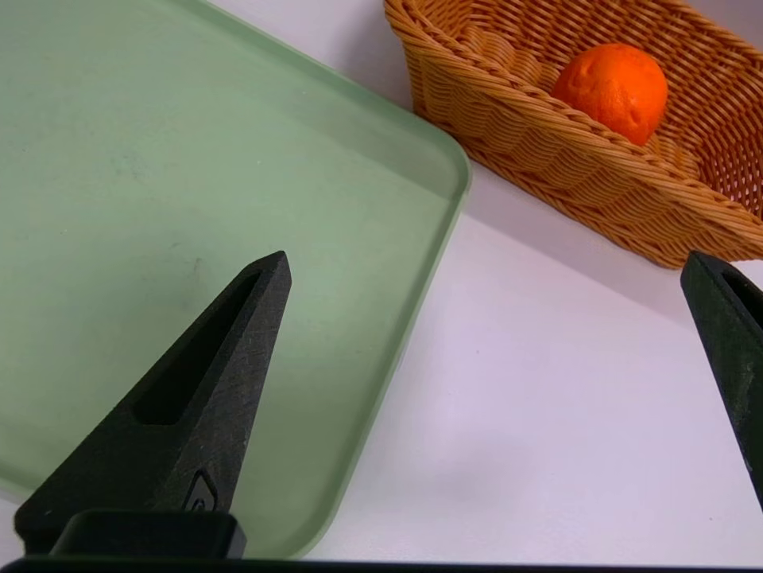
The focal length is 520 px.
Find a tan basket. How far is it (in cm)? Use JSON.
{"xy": [670, 189], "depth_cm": 27.3}
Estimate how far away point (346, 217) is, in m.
0.29
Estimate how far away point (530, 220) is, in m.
0.34
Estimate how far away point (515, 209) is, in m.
0.34
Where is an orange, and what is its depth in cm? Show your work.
Location: (610, 84)
Opposite edges: (573, 59), (663, 111)
Size in the image = sqrt((663 - 573)**2 + (111 - 59)**2) = 104 px
Physical size ~ 6.5 cm
Distance = focal length * physical size / size in the image = 520 * 6.5 / 104 = 32.5 cm
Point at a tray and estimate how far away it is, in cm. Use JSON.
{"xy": [154, 152], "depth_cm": 26.9}
